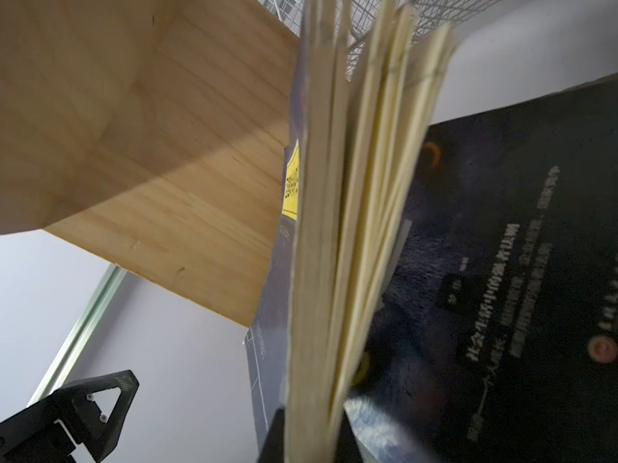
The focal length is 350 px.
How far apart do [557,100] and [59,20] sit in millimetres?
169

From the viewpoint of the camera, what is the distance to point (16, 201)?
0.147 meters

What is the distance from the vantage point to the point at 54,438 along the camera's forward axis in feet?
0.914

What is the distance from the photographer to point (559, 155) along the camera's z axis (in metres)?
0.116

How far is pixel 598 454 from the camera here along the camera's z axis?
8.4 cm

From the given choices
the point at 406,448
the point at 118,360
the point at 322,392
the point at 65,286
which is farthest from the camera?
the point at 118,360

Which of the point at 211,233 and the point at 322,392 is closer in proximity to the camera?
the point at 322,392

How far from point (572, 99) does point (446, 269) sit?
7.0cm

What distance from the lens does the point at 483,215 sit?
13.4 cm

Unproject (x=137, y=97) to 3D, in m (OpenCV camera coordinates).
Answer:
(-0.111, -0.081, 0.221)

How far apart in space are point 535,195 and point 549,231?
0.014 metres

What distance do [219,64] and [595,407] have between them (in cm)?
25.4

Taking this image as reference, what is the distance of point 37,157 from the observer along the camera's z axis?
144 millimetres

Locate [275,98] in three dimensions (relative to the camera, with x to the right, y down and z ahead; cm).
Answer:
(-2.5, -9.4, 25.9)

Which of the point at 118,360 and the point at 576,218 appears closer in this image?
the point at 576,218

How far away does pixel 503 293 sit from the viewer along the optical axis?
0.383 ft

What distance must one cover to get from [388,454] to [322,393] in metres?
0.087

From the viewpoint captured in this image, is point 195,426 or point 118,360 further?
point 195,426

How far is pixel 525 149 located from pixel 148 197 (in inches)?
8.28

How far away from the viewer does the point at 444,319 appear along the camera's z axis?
13.3 cm

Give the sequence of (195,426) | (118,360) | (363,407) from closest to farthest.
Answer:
(363,407), (118,360), (195,426)

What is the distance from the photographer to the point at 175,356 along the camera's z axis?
2.083 feet

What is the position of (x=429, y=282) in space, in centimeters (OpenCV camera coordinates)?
(5.0, 2.0, 14.6)
